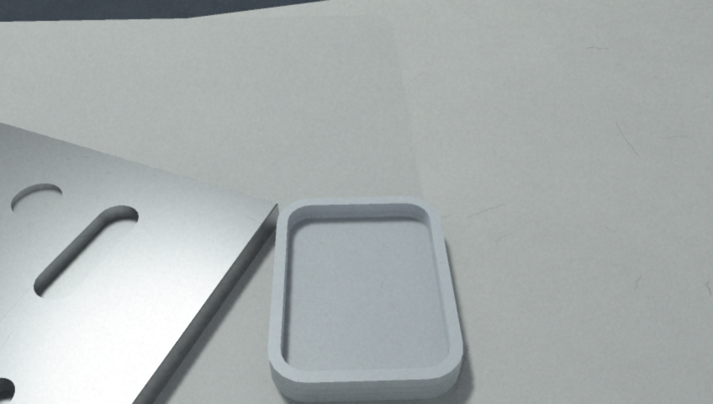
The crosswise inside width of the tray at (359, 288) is 59 mm.
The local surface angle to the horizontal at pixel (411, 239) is 0°.
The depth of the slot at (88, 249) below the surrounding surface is 7 mm.
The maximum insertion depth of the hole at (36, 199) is 3 mm.
